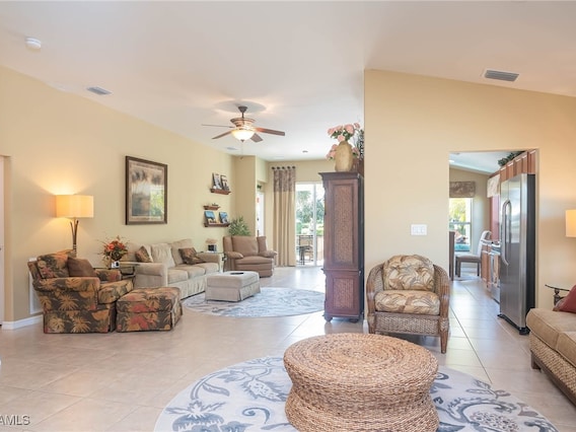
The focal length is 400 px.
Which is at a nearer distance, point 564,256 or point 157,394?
point 157,394

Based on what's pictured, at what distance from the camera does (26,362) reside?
11.7 feet

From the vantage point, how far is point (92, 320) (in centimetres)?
450

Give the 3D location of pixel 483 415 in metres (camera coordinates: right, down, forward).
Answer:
(1.25, 1.28, 2.59)

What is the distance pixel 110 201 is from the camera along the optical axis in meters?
6.19

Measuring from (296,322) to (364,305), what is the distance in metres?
0.88

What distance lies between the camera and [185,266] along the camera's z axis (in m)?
7.27

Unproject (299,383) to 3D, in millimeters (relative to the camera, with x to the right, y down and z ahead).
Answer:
(70, 1011, 2417)

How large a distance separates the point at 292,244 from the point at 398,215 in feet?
21.8

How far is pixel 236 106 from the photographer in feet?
19.8

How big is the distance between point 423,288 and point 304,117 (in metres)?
3.59

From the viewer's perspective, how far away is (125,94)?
5.48 meters

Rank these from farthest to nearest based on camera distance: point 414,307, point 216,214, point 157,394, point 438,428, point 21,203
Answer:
point 216,214 > point 21,203 > point 414,307 > point 157,394 > point 438,428

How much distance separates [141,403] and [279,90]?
403 cm

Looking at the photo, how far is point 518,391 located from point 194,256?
579cm

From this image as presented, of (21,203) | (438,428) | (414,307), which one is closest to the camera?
(438,428)

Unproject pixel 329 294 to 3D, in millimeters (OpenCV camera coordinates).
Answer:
(518, 993, 5076)

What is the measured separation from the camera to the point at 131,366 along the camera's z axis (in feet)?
11.4

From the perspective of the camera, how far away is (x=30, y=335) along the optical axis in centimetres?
444

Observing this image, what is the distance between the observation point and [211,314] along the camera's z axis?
544 centimetres

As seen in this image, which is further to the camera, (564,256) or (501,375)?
(564,256)

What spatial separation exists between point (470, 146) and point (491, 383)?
2607 mm

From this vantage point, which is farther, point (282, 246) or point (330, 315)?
point (282, 246)
